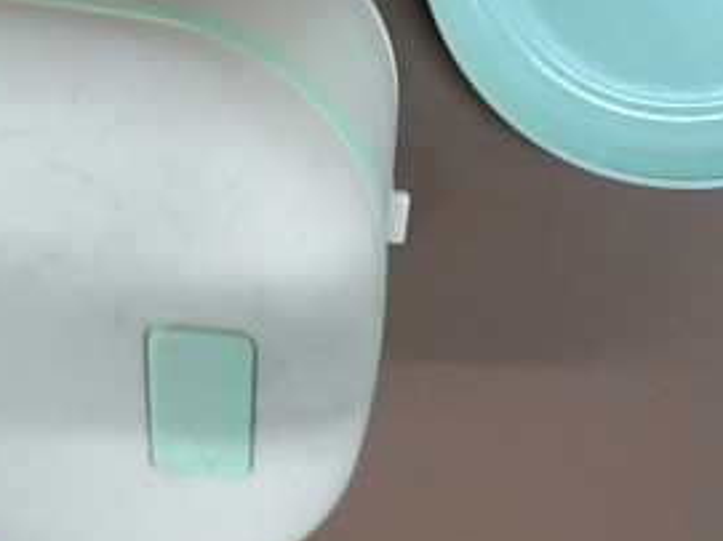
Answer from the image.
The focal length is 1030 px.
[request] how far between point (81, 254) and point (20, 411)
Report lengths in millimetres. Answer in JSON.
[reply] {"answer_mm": 49}
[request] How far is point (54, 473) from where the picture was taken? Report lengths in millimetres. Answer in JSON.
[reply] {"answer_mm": 259}
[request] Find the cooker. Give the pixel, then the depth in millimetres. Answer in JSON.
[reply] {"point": [6, 254], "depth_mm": 230}
